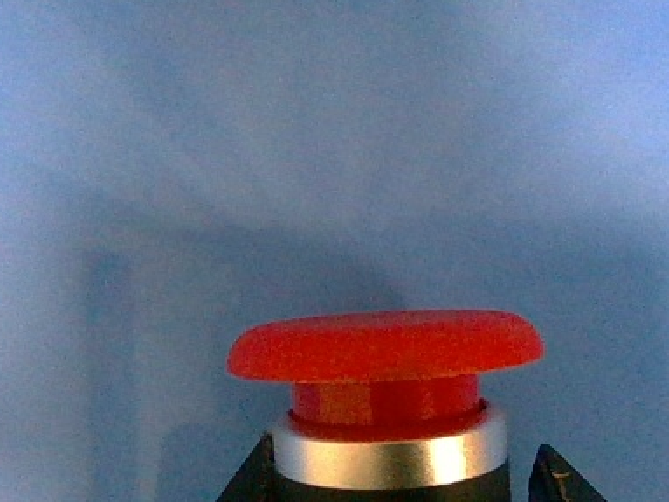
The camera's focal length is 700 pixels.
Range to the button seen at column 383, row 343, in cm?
Depth: 7.6 cm.
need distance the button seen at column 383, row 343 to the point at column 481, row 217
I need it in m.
The distance is about 0.044 m.
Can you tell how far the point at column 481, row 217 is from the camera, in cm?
It's 11.2 cm away.
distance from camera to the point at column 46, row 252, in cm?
11.1 cm.
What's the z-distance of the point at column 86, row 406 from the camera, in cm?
Looks like 10.8 cm.
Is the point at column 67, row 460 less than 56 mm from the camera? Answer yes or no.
no
